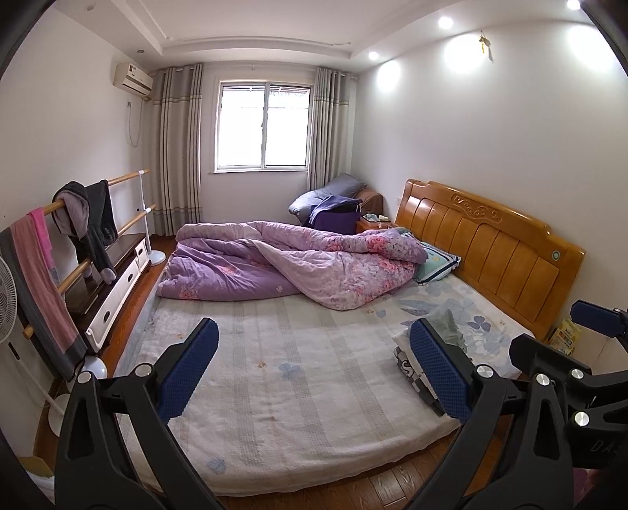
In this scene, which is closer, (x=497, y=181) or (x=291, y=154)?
(x=497, y=181)

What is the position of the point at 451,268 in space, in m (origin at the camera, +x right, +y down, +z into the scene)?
(0.957, 0.099, 1.480)

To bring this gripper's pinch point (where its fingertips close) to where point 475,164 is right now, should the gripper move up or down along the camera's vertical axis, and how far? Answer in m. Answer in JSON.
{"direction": "up", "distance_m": 0.698}

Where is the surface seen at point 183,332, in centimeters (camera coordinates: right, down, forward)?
(-55.3, 33.7, 88.7)

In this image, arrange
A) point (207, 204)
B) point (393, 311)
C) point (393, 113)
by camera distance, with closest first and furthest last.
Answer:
point (393, 311), point (393, 113), point (207, 204)

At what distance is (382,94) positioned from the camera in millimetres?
2407

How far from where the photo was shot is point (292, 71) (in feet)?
8.659

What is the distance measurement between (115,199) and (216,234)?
5.094 feet

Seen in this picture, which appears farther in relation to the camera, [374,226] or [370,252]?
[374,226]

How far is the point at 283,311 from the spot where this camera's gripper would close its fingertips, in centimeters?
104.8

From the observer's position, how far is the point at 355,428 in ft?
1.949

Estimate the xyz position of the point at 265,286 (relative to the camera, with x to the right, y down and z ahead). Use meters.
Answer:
(-0.240, 0.165, 1.219)

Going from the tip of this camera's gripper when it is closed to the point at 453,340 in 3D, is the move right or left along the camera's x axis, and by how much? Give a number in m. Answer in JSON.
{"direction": "right", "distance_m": 0.537}

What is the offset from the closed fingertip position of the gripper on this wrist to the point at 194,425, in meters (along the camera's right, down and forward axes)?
(-0.359, 0.486, 0.398)

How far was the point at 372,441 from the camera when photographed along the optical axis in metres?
0.546

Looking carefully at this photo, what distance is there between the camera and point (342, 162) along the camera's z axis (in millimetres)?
3441

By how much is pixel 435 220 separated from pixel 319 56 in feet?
7.953

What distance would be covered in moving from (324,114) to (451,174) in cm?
209.2

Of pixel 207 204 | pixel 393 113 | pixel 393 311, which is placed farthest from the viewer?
pixel 207 204

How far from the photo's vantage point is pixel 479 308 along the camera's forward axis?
45.71 inches

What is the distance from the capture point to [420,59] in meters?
1.621

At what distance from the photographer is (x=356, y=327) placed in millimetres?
1077

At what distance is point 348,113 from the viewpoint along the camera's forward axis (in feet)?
10.240

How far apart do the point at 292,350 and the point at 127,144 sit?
2.898m

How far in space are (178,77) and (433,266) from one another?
355.5 centimetres

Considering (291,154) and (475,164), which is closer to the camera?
(475,164)

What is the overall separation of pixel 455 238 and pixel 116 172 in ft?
10.825
